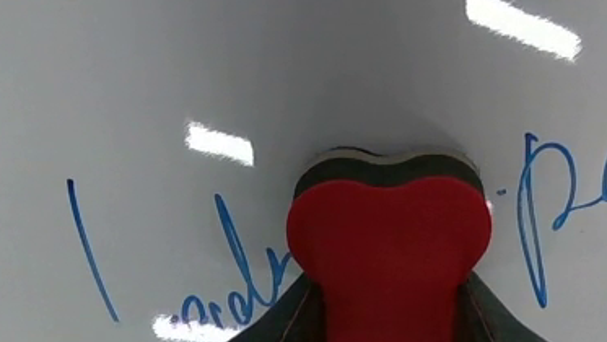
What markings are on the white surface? Blue handwritten letters and strokes
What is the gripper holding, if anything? It is holding a red eraser with a dark layer along its edge.
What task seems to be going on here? The robot seems to be wiping writing off a whiteboard.
